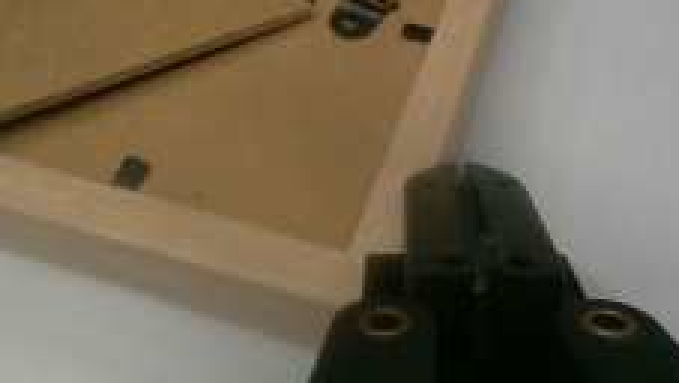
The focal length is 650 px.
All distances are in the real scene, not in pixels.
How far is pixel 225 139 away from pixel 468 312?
4.9 centimetres

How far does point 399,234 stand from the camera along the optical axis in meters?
0.091

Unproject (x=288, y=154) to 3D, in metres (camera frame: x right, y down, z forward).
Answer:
(-0.008, -0.006, 0.102)

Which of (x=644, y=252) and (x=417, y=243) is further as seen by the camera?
(x=644, y=252)

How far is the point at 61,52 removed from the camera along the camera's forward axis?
11.4cm

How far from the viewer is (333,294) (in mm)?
87

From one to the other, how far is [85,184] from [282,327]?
0.127 feet

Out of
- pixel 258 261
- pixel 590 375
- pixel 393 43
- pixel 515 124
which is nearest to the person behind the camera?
pixel 590 375

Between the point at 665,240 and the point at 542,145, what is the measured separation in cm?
3.4

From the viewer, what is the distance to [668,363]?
6.1 centimetres

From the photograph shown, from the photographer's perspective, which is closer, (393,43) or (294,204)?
(294,204)

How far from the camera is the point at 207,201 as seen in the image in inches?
3.86

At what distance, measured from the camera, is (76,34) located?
118mm

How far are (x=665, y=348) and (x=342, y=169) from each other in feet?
0.172

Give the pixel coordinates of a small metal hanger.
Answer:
[369, 1]

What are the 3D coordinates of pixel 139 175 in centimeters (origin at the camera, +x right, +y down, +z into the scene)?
(-3.0, -0.2, 10.1)

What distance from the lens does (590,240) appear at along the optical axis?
13.1 centimetres

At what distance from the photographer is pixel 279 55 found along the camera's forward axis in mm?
117
